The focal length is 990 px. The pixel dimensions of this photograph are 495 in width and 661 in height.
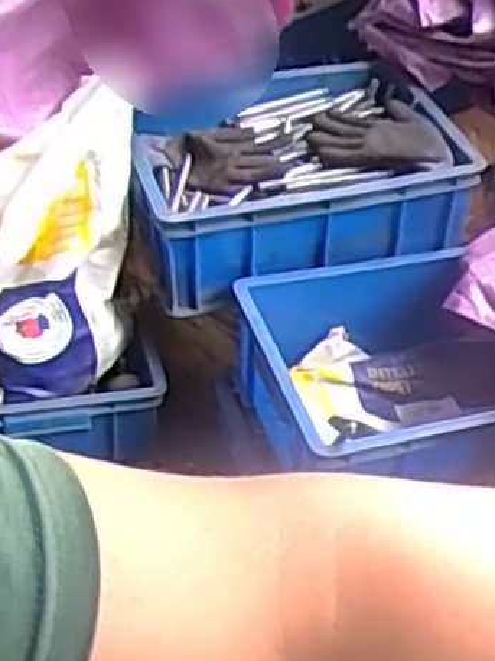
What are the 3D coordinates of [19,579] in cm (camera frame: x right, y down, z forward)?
(-6.5, 7.1, 27.9)

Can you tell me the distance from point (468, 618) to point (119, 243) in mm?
907

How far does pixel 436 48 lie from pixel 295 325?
388 millimetres

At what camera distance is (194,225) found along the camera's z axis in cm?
118.0

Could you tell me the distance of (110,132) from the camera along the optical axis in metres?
1.09

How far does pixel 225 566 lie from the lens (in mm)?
306

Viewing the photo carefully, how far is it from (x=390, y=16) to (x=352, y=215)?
32.4 centimetres

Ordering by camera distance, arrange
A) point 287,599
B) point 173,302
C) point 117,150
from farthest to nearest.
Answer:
point 173,302, point 117,150, point 287,599

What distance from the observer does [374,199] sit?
1169 mm

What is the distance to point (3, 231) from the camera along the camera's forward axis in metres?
1.07

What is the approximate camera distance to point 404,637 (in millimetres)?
310

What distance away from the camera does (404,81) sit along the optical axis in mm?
1309

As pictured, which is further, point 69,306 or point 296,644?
point 69,306

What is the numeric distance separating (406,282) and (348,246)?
84 millimetres

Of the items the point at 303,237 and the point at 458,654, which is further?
the point at 303,237

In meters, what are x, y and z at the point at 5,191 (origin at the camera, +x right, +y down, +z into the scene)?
(-0.249, -0.142, 1.050)

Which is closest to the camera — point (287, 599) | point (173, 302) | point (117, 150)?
point (287, 599)

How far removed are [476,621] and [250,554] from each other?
77 millimetres

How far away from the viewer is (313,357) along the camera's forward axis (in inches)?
47.88

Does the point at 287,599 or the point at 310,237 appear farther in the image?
the point at 310,237

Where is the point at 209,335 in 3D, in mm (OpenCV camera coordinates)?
(-46, 7, 1220)

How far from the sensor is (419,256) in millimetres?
1201

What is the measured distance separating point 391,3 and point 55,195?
0.55 meters
